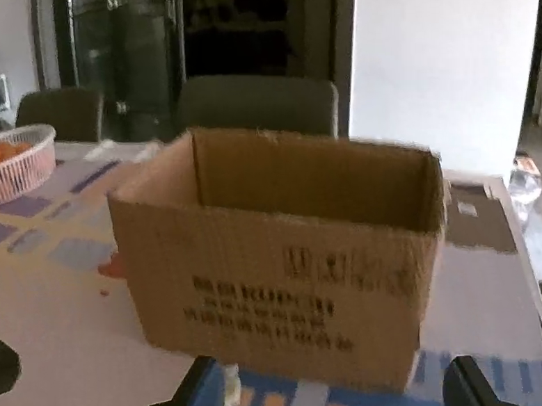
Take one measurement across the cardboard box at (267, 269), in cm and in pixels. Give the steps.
True size ≈ 20.7 cm
Edge pixels: (254, 369), (287, 134)
Size in the image = √((287 - 254)² + (369 - 134)²) = 237 px
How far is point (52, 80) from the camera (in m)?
1.690
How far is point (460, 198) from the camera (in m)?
0.628
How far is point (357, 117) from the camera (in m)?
1.460
